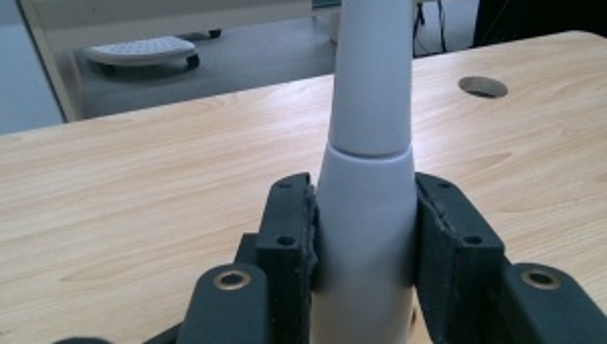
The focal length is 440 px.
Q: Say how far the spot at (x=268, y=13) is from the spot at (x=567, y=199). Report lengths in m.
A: About 1.179 meters.
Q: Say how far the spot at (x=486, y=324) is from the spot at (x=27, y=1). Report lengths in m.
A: About 1.271 meters.
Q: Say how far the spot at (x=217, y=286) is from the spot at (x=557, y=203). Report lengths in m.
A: About 0.300 meters.
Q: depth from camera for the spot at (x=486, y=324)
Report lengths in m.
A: About 0.075 meters.
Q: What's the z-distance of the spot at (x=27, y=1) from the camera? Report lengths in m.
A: About 1.058 meters.
